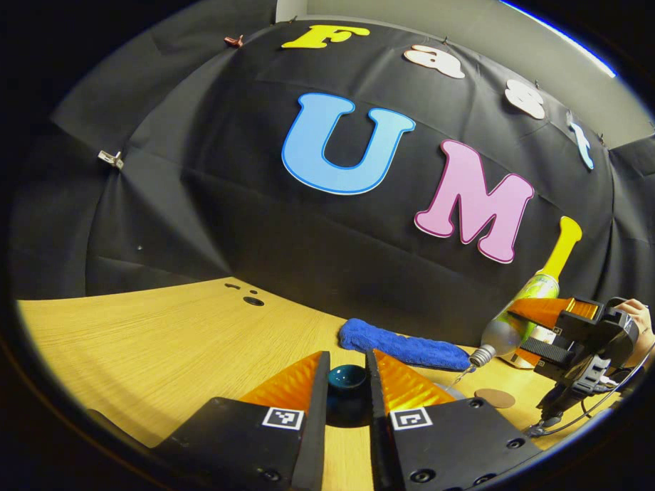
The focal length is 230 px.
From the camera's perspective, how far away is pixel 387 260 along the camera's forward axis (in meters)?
0.553

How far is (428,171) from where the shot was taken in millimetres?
530

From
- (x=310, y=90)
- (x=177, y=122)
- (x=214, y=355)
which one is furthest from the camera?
(x=310, y=90)

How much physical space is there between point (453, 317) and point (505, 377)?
0.262 meters

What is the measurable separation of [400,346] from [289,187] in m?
0.494

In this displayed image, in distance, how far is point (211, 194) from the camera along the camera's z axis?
55.1 cm

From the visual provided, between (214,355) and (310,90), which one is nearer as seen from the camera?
(214,355)

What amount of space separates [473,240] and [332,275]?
393mm

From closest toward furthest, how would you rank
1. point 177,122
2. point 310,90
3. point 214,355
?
point 214,355
point 177,122
point 310,90

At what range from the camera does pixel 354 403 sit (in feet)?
0.293

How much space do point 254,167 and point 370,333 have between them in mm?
543

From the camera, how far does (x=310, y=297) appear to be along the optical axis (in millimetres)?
601

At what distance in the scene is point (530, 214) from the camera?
493mm

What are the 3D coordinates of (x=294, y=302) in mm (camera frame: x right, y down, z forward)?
(-94, 181, 613)

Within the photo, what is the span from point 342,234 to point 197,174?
447 millimetres

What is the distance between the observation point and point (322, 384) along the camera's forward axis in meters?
0.092

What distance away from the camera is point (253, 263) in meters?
0.609

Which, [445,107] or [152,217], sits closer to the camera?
[152,217]

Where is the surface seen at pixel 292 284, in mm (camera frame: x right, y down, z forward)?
(-94, 118, 603)

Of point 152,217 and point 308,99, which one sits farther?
point 308,99

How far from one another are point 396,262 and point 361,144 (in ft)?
1.183

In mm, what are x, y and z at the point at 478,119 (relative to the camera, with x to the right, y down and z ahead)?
(484, -482, 521)

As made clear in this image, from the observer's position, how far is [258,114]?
52.1cm
